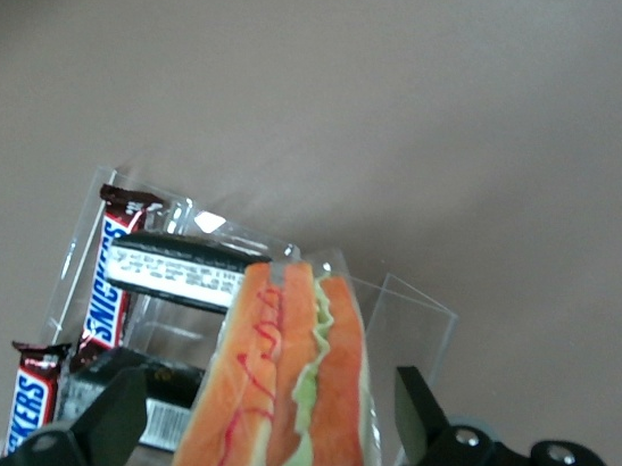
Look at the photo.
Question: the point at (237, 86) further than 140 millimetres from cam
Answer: yes

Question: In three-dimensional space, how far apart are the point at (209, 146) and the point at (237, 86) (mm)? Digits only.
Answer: 52

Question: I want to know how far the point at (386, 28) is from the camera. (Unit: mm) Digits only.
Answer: 343

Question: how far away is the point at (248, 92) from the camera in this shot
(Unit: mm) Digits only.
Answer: 346

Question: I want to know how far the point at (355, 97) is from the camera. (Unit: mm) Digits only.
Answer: 344

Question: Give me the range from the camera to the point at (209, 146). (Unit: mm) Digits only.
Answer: 347

